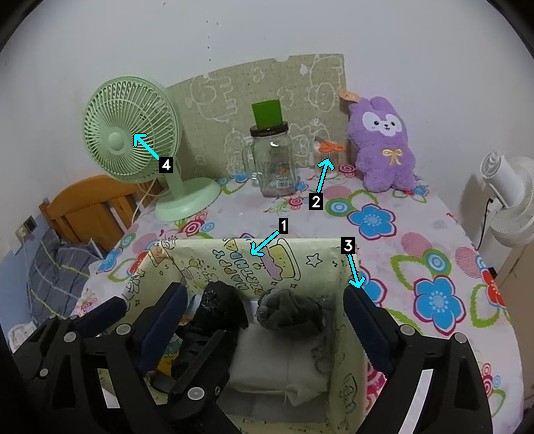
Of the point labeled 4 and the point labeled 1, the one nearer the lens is the point labeled 1.
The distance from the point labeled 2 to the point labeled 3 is 14.8 inches.
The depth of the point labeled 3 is 3.9 inches.
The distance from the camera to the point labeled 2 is 16.9 inches.
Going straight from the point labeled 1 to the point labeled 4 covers 11.0 inches.
